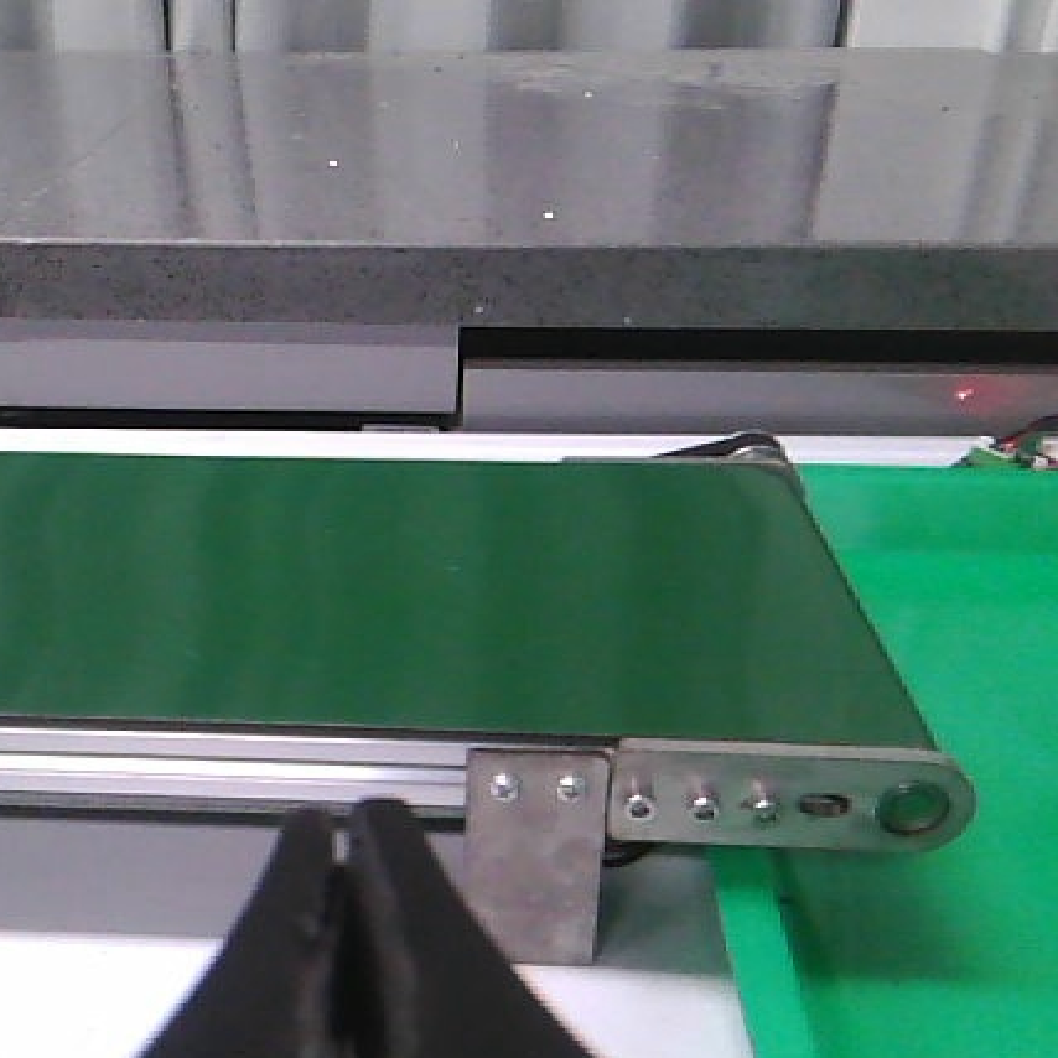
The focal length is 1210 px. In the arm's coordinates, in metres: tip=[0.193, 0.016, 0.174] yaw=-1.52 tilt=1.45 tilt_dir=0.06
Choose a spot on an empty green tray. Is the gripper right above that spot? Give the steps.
Empty green tray: at (937, 992)
Going straight down, the gripper lands: below the image
Offset right in the image ≈ 0.131 m
Offset up in the image ≈ 0.127 m
Image right, in the arm's axes = (cos(yaw), sin(yaw)) = (cos(-1.52), sin(-1.52)) = (0.051, -0.999)
Image up, in the arm's axes = (-sin(yaw), cos(yaw)) = (0.999, 0.051)
Move = offset right · image right + offset up · image up = 0.131 · (0.051, -0.999) + 0.127 · (0.999, 0.051) = (0.134, -0.124) m
New position = tip + move = (0.193, 0.016) + (0.134, -0.124) = (0.327, -0.108) m
Length of the move = √(0.134² + (-0.124)²) = 0.183 m
Lined up (within 0.02 m)? 0.183 ≥ 0.02, so no
